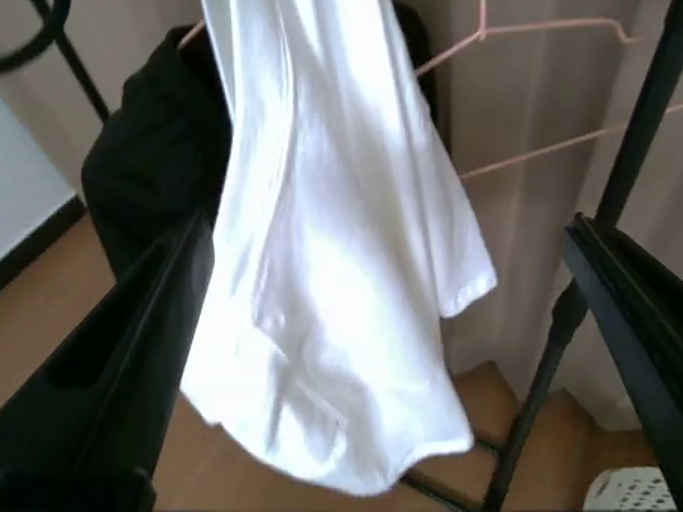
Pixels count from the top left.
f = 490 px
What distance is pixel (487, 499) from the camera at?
109.3 cm or so.
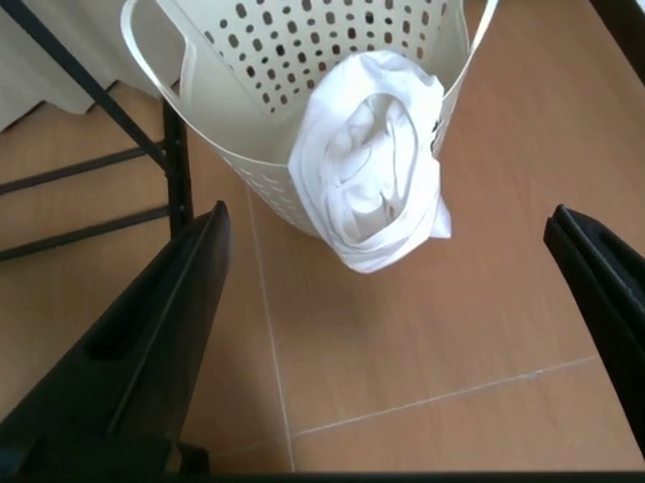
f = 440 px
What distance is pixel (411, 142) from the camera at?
43.8 cm or so.
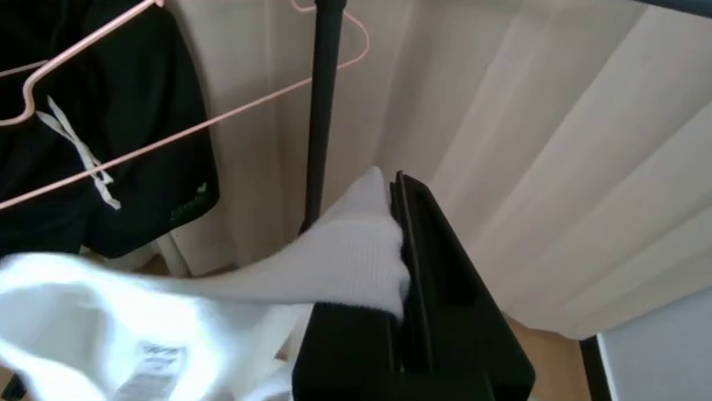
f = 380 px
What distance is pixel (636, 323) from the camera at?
105.7 cm or so.
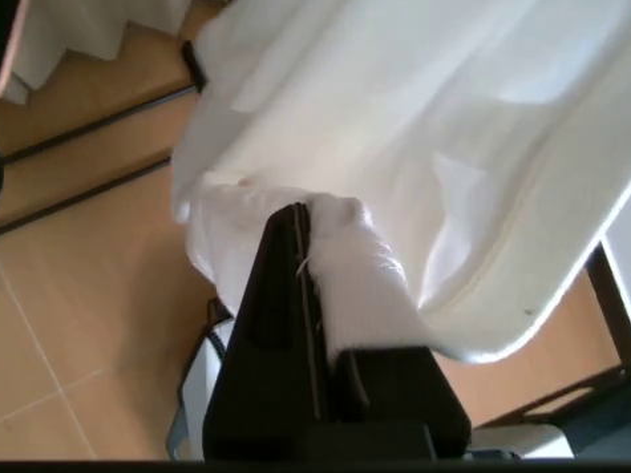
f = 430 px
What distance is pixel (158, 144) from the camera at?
119.0 cm or so.
